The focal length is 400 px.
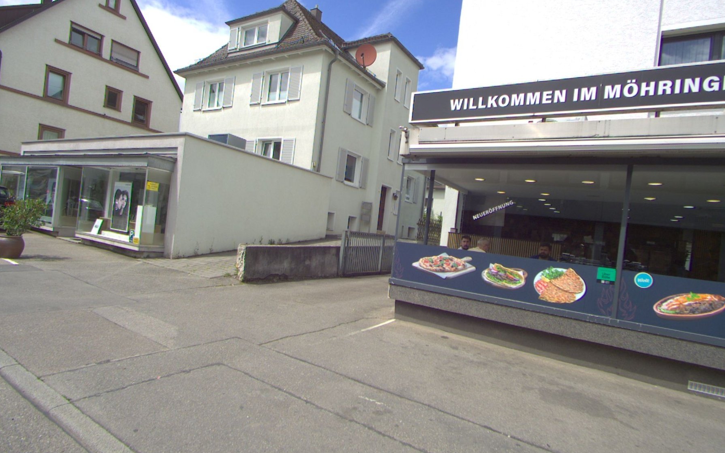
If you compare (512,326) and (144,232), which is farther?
(144,232)

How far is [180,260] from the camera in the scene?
397 inches

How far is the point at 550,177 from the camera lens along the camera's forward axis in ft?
21.4

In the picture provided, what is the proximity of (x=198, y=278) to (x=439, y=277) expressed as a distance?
496 centimetres

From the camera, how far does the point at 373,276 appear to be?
12295 mm

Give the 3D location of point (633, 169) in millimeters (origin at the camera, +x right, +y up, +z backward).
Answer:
(3356, 677, -4952)

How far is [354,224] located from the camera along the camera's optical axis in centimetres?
1861

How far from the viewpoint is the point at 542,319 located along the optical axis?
17.7 ft

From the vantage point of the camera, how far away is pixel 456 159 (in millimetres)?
6223

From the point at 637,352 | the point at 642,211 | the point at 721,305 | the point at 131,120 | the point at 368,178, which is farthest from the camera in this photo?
the point at 131,120

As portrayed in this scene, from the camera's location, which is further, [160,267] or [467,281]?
[160,267]

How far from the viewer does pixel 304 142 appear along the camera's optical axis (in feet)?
52.0

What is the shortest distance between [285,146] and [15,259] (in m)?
9.78

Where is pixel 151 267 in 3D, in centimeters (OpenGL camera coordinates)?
(-480, -89, -915)

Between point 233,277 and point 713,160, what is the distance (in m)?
8.08

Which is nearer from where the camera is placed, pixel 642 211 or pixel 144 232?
pixel 144 232

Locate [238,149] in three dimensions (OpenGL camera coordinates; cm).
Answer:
(-394, 236, -1286)

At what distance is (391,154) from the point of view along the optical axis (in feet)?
65.3

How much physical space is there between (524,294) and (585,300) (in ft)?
2.45

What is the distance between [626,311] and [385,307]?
4.01 meters

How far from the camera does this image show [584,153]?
16.4 ft

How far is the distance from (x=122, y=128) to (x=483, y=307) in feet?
80.1

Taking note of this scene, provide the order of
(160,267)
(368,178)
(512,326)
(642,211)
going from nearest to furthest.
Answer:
1. (512,326)
2. (160,267)
3. (642,211)
4. (368,178)
